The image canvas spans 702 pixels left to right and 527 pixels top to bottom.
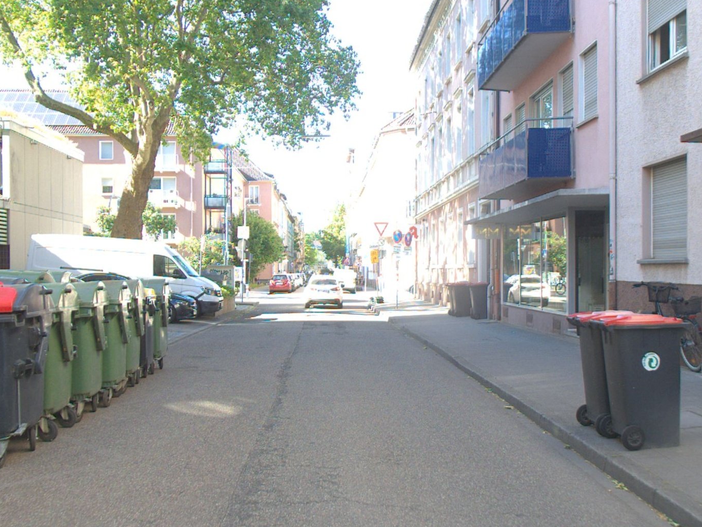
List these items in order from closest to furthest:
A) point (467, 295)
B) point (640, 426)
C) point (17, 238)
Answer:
point (640, 426), point (467, 295), point (17, 238)

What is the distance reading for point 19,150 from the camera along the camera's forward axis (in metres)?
33.8

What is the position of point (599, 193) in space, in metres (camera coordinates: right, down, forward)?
(4.33, -1.17, 14.46)

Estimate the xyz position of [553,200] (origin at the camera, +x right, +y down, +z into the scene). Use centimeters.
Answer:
(376, -112, 1541)

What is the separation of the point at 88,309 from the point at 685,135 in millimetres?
8396

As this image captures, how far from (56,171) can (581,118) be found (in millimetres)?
28644

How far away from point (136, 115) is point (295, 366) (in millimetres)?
20473

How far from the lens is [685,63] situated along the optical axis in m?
11.8

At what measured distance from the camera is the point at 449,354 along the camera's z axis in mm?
15301

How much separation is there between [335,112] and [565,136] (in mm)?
22756

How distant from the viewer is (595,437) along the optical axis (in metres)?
7.53

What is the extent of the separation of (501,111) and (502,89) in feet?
6.72

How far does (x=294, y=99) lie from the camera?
35.0m

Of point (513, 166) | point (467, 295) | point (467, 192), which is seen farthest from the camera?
point (467, 192)

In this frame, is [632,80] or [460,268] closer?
[632,80]

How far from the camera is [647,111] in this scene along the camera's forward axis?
1313 cm

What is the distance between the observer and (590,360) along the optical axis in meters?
7.75

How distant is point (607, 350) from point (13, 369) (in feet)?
16.8

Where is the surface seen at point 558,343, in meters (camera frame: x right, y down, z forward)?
(4.03, 1.47, 16.09)

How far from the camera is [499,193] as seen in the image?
2029cm

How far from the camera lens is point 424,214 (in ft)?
136

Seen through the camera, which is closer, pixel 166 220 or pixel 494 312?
pixel 494 312

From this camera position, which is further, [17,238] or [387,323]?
[17,238]
